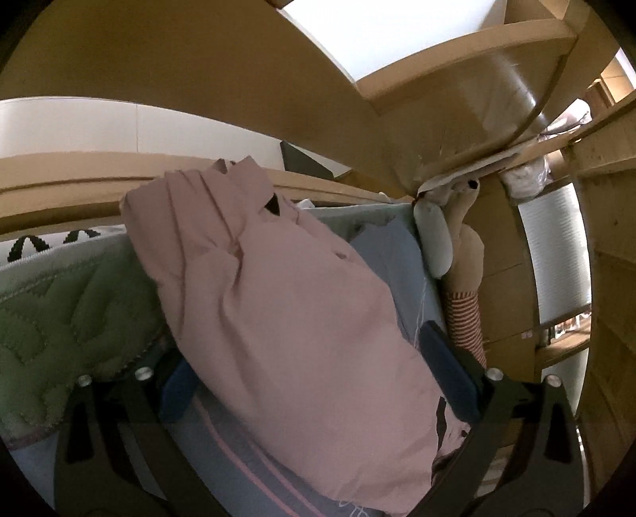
Depth comparison between pixel [157, 159] and pixel [370, 114]: which is farther? Use a full sentence.
In terms of distance to the camera, between pixel [157, 159] and pixel [370, 114] the larger belongs to pixel [370, 114].
How far is pixel [473, 220] away from pixel [485, 306]? Tell me briefly.
As the crow flies, pixel [473, 220] to pixel [485, 306] is 0.434m.
Need depth of pixel [134, 286] from the camera. Tell me briefly.
In camera coordinates, pixel [134, 286] has a depth of 0.082m.
how far pixel [370, 114] from pixel [134, 286]
Tell me briefly.
Measured point to point, pixel [370, 114] and pixel [134, 286] are 0.195m apart.
So how far away from us is pixel [485, 306] in this picture? Use a full sentence.
Judging by eye, pixel [485, 306] is 0.997m from the camera.
